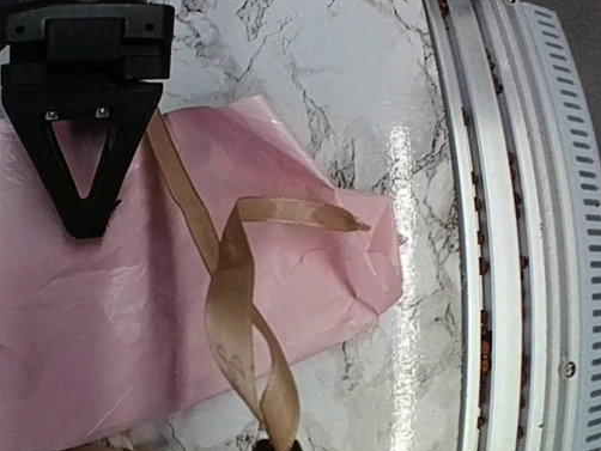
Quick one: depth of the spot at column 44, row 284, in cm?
17.2 cm
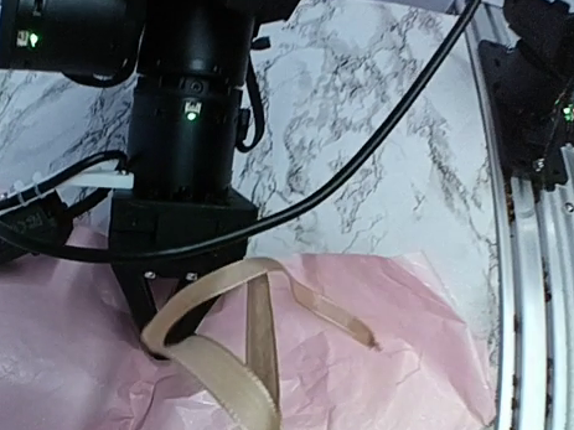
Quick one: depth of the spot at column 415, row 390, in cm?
20.7 cm
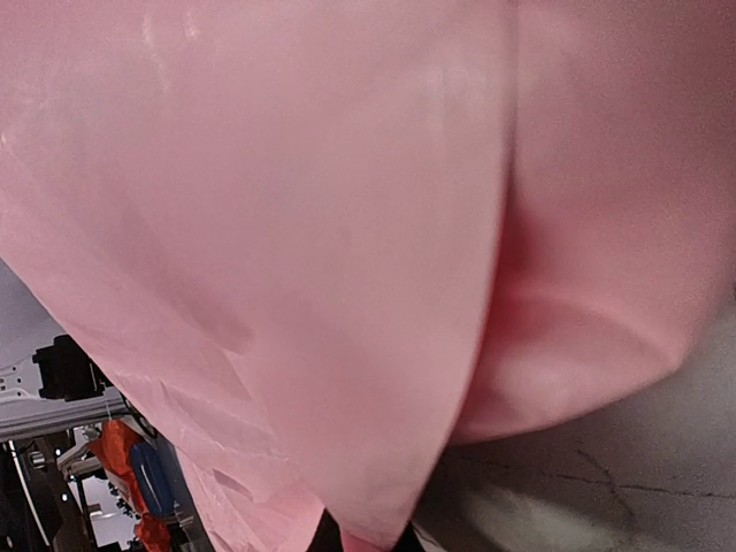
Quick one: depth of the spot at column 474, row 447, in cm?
7.4 cm
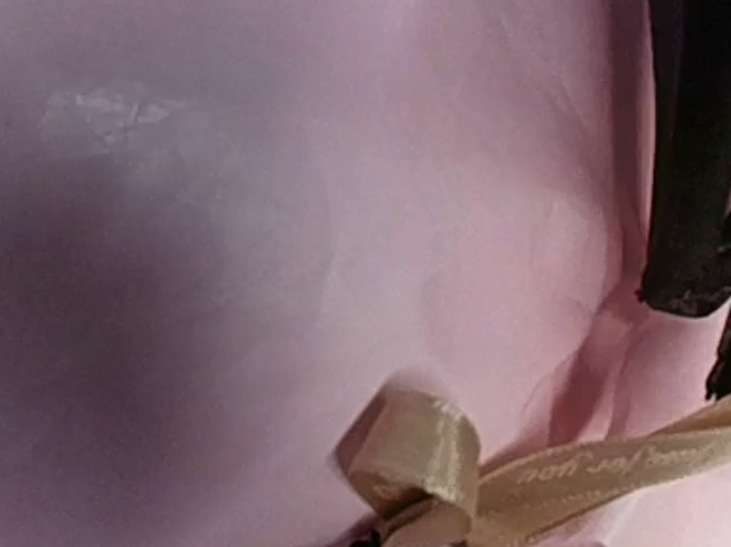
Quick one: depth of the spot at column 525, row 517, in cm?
9.1 cm
